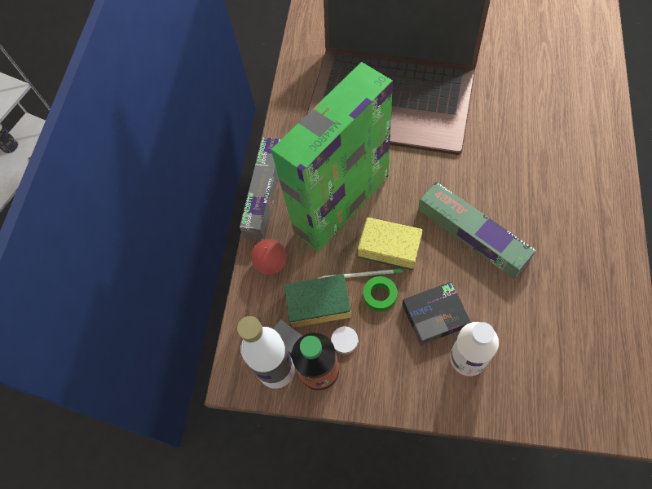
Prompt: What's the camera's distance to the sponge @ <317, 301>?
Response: Approximately 37 inches.

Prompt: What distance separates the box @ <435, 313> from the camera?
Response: Approximately 37 inches.

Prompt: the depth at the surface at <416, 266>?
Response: Approximately 39 inches.

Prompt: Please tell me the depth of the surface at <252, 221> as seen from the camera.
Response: Approximately 40 inches.

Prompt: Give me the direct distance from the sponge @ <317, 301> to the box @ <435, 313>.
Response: Approximately 8 inches.

